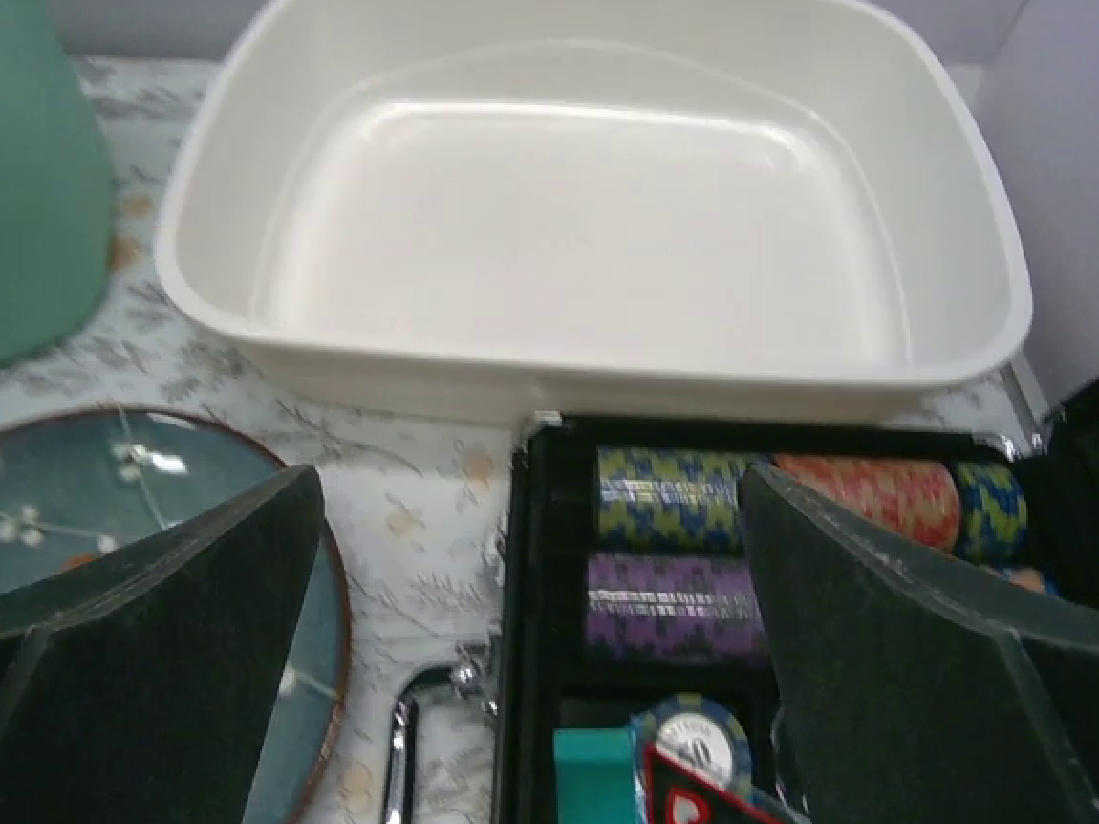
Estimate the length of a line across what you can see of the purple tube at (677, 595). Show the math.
Real span ≈ 3.5 cm
Edge pixels: (674, 661), (679, 556)
Span in the image = √((679 - 674)² + (661 - 556)²) = 105 px
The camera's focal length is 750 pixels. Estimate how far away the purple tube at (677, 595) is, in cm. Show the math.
Distance = focal length × real span / span in the image = 750 × 3.5 / 105 = 25.0 cm
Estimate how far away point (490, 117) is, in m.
0.465
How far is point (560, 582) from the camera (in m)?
0.267
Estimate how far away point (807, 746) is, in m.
0.113
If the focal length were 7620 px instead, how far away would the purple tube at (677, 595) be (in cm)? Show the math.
Distance = focal length × real span / span in the image = 7620 × 3.5 / 105 = 254.0 cm
